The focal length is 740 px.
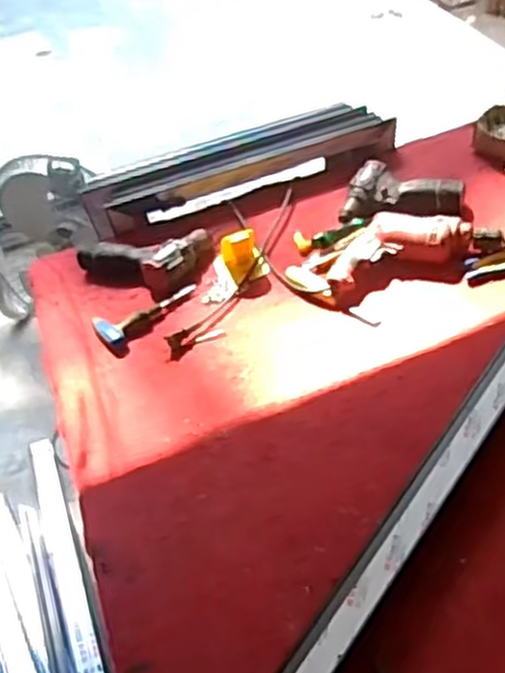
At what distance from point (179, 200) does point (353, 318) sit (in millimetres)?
469

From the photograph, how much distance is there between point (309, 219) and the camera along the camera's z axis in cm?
139.8

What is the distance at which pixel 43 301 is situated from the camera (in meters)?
1.396

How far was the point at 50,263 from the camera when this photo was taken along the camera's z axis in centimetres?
150.9

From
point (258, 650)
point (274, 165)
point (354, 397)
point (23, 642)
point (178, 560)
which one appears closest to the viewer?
point (258, 650)

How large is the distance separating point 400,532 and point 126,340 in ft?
1.988

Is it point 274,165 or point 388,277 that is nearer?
point 388,277

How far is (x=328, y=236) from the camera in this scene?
1.336 meters

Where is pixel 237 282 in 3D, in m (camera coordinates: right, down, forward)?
(-0.024, -0.090, 1.307)

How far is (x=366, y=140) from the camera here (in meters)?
1.534

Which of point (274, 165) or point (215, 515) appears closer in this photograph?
point (215, 515)

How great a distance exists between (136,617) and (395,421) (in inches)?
17.15

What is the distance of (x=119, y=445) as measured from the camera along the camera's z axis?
1093 mm

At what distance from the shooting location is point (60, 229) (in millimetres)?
2529

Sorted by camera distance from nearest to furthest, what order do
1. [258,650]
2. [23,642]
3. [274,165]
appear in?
[258,650] → [274,165] → [23,642]

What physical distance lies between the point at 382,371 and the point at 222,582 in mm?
415

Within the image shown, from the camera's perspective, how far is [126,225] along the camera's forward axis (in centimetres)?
149.1

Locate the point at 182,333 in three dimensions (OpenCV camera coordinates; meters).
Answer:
(-0.112, -0.001, 1.229)

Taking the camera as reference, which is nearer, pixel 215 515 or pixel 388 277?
pixel 215 515

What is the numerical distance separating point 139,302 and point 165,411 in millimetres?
275

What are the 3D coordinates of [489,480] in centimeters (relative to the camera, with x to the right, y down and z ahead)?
(29.9, 18.1, 89.4)

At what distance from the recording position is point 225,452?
3.403 feet

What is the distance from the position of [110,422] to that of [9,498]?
3.719ft
